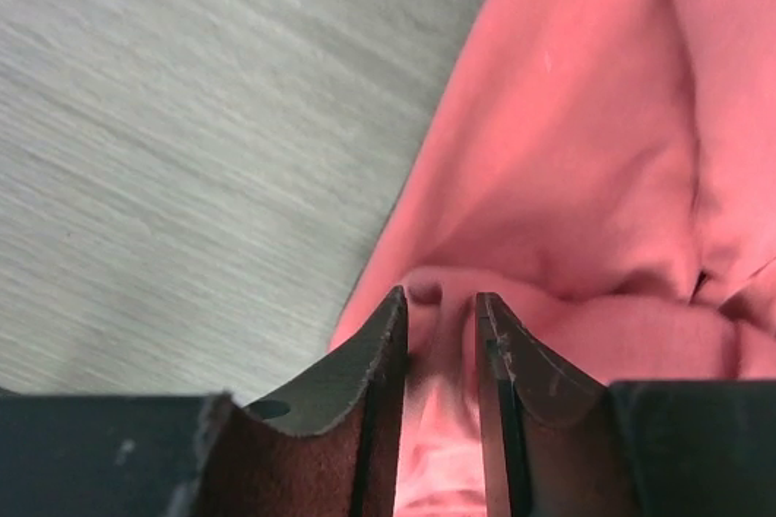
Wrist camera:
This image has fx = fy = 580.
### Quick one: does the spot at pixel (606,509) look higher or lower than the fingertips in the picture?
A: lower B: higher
A: lower

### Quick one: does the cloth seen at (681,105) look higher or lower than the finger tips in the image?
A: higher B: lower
A: higher

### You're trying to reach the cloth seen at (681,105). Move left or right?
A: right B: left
A: right

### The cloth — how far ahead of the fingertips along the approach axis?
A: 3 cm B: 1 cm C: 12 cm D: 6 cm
D: 6 cm

